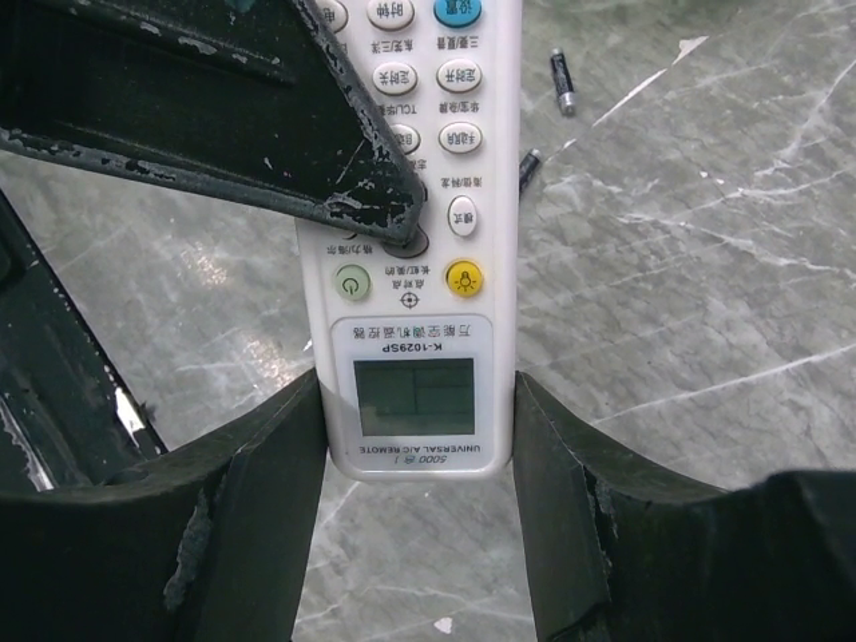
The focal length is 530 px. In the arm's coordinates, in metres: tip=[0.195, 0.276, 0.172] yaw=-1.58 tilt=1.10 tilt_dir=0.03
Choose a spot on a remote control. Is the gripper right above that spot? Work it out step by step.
Remote control: pixel (415, 321)
Spot straight below the gripper: (419, 383)
Gap right in the picture ≈ 0.003 m
Gap up in the picture ≈ 0.011 m
Picture right, in the arm's axes = (cos(yaw), sin(yaw)) = (cos(-1.58), sin(-1.58)) = (-0.009, -1.000)
Picture up, in the arm's axes = (-sin(yaw), cos(yaw)) = (1.000, -0.009)
Move = gap right * picture right + gap up * picture up = 0.003 * (-0.009, -1.000) + 0.011 * (1.000, -0.009) = (0.011, -0.003) m
New position = tip + move = (0.195, 0.276) + (0.011, -0.003) = (0.206, 0.273) m
Distance to move = sqrt(0.011^2 + (-0.003)^2) = 0.011 m
Lined up (within 0.02 m)? 0.011 < 0.02, so yes
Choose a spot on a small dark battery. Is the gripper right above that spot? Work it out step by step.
Small dark battery: pixel (566, 96)
Spot straight below the gripper: (419, 383)
Gap right in the picture ≈ 0.073 m
Gap up in the picture ≈ 0.196 m
Picture right, in the arm's axes = (cos(yaw), sin(yaw)) = (cos(-1.58), sin(-1.58)) = (-0.009, -1.000)
Picture up, in the arm's axes = (-sin(yaw), cos(yaw)) = (1.000, -0.009)
Move = gap right * picture right + gap up * picture up = 0.073 * (-0.009, -1.000) + 0.196 * (1.000, -0.009) = (0.195, -0.075) m
New position = tip + move = (0.195, 0.276) + (0.195, -0.075) = (0.390, 0.201) m
Distance to move = sqrt(0.195^2 + (-0.075)^2) = 0.209 m
Lined up (within 0.02 m)? 0.209 >= 0.02, so no
